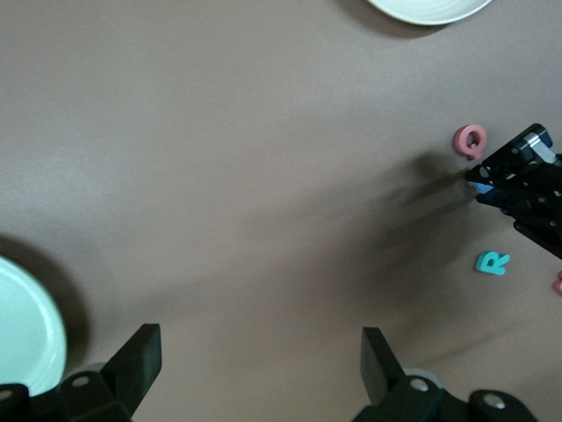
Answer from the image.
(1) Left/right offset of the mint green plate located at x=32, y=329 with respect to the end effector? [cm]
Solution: left: 23.5
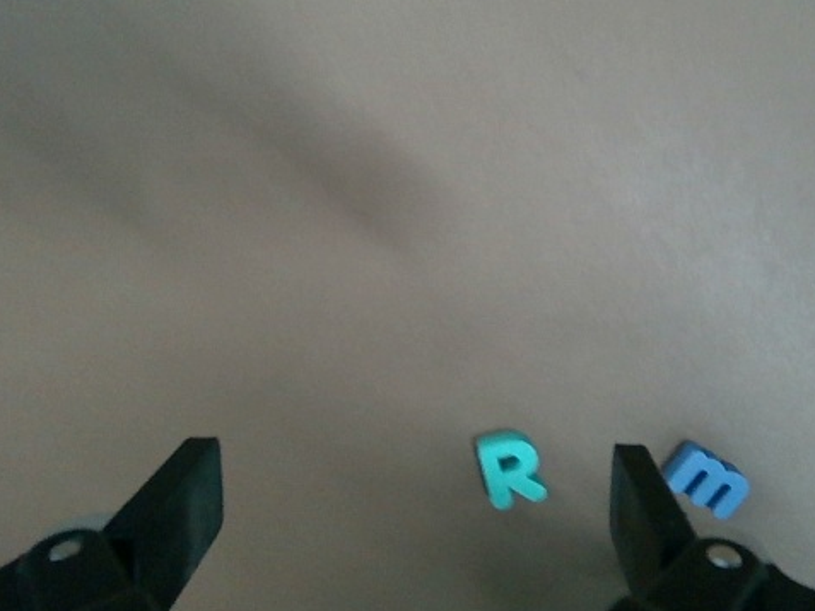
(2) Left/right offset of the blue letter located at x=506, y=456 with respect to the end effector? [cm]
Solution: right: 3.1
